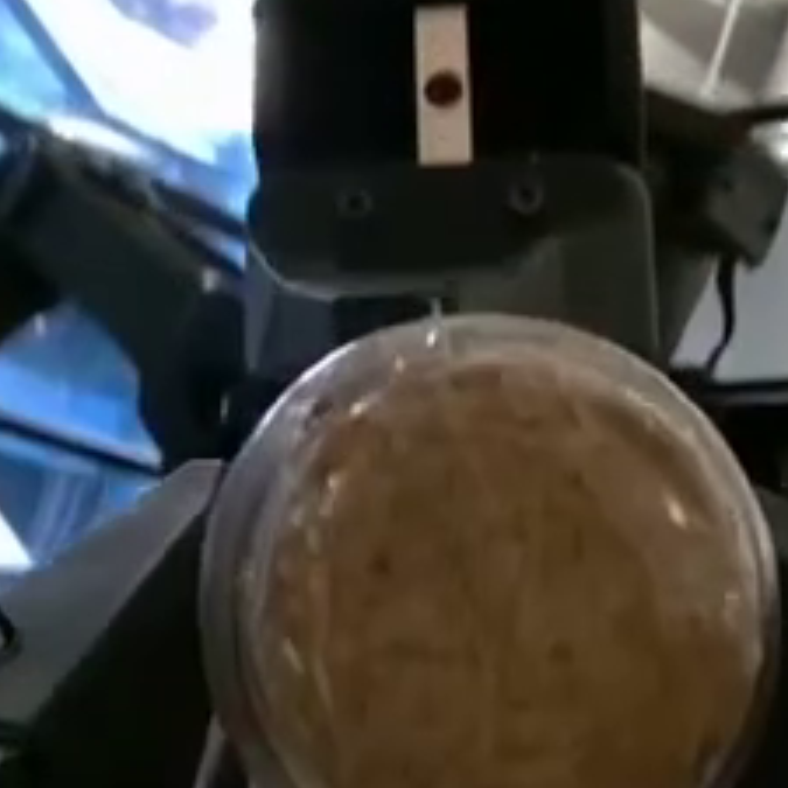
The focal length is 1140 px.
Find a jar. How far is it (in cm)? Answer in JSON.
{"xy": [492, 583], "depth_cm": 7.8}
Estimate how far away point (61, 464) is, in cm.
335.3
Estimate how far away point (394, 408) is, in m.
0.080
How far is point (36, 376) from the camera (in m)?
3.291
